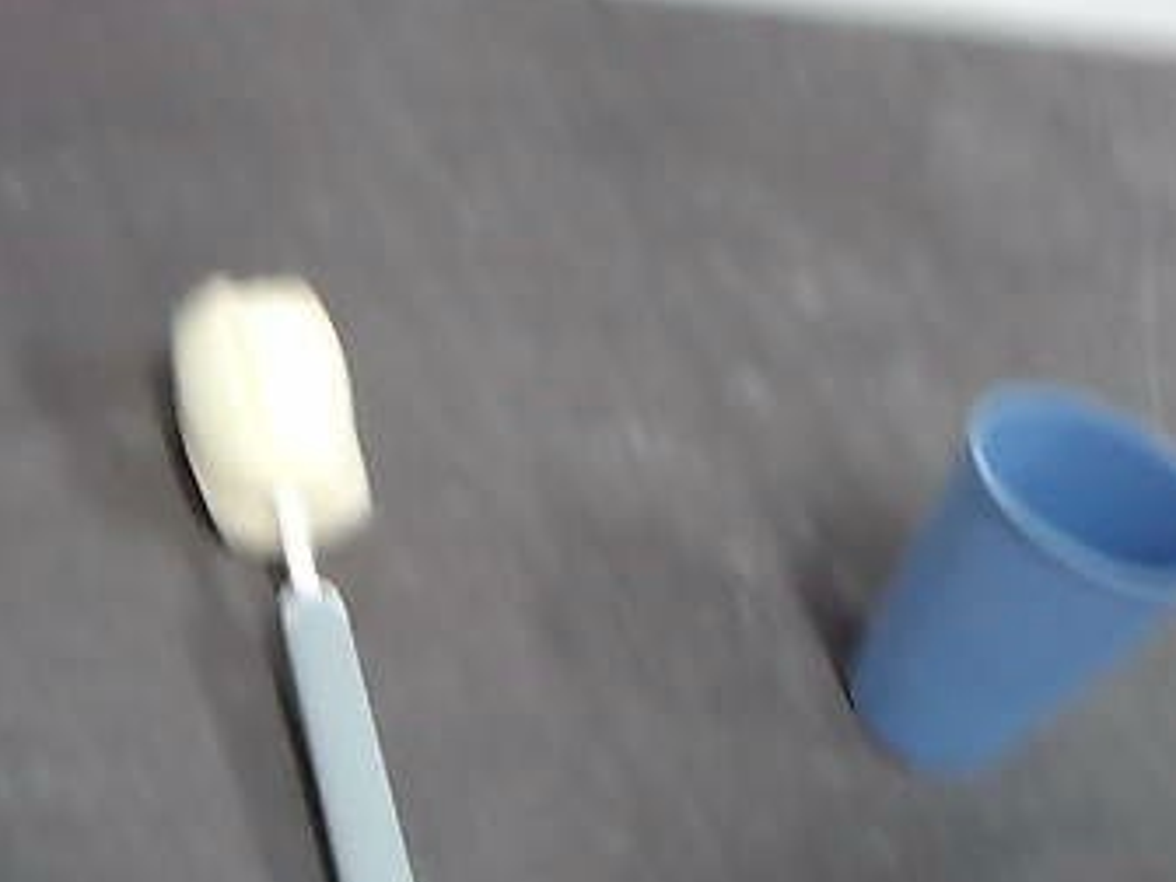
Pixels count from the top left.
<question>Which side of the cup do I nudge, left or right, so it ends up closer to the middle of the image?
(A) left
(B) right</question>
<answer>(B) right</answer>
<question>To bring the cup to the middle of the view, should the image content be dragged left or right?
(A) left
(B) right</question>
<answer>(A) left</answer>
